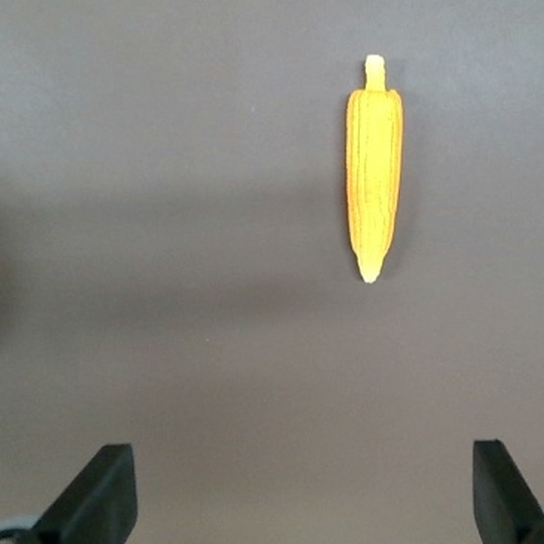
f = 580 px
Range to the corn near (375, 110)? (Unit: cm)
51.0 centimetres
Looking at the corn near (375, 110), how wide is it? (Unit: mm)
49 millimetres
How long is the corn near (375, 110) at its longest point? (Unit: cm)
20.9 centimetres
